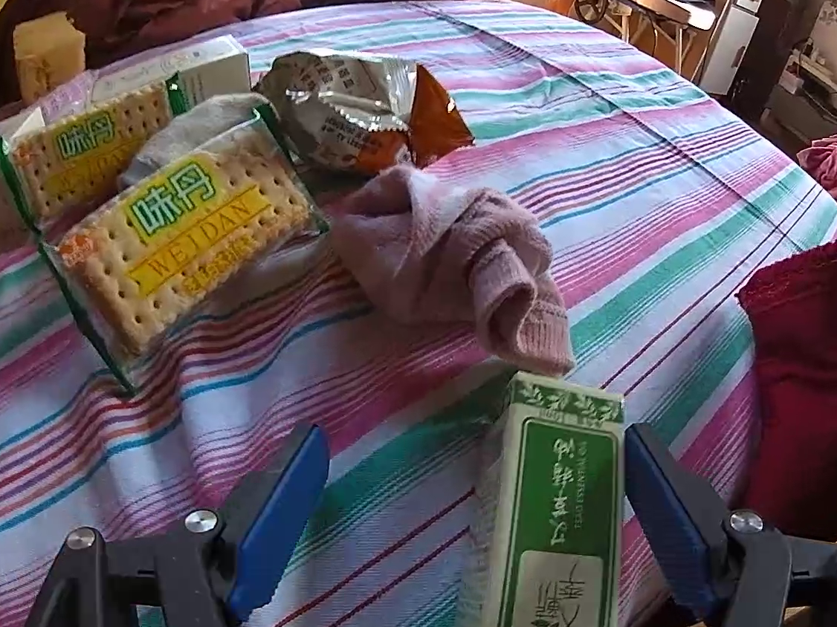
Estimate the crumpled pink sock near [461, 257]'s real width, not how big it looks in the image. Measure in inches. approximately 1.8 inches
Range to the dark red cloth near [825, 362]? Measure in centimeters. approximately 13.4 centimeters
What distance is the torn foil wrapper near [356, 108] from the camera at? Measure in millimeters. approximately 164 millimeters
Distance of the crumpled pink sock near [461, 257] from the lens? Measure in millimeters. approximately 130 millimeters
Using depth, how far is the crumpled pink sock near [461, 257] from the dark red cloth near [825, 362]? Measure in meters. approximately 0.141 meters
